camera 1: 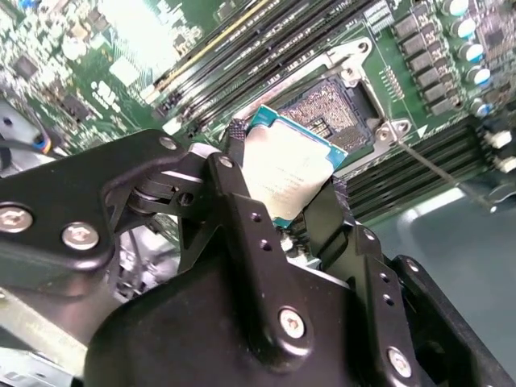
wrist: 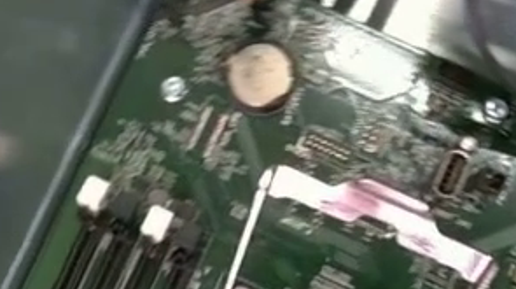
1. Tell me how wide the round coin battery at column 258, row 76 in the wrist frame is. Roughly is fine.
Close to 2 cm.
